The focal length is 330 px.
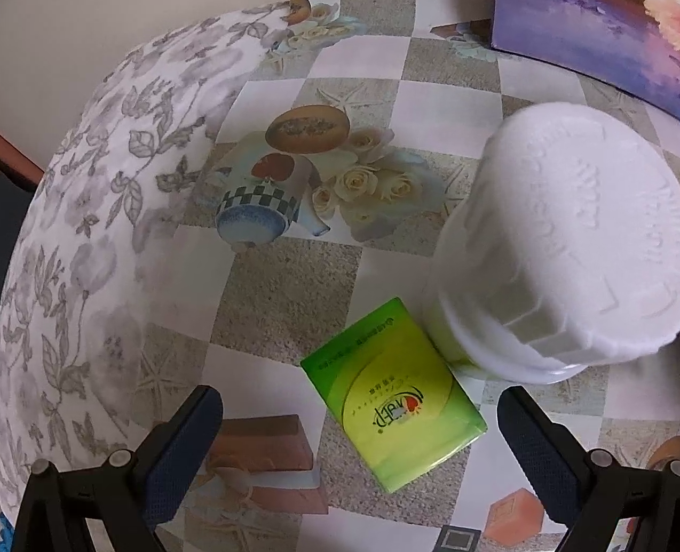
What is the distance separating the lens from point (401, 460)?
103 millimetres

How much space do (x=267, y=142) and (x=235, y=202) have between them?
44 millimetres

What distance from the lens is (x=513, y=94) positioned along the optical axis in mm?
166

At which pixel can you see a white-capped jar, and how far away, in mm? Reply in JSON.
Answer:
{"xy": [568, 244], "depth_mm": 39}

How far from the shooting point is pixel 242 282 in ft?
0.530

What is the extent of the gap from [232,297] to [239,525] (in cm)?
12.0

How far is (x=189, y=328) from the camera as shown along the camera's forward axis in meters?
0.161

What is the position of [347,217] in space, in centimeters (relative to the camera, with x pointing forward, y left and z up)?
(16.1, -0.4, 2.9)

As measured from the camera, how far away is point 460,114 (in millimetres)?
168

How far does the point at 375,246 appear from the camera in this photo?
15.3 centimetres

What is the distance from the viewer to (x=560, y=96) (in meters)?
0.160

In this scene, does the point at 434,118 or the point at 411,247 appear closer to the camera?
the point at 411,247

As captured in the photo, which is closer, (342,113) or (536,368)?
(536,368)

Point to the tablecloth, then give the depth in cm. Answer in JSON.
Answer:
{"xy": [274, 281], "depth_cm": 15.8}

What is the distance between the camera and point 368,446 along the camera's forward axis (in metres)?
0.107

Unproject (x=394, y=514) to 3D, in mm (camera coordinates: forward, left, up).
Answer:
(115, -23, -105)

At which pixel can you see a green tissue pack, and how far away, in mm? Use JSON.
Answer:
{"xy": [395, 398], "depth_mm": 110}

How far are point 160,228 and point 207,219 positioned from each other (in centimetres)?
3.8

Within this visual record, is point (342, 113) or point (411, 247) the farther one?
point (342, 113)
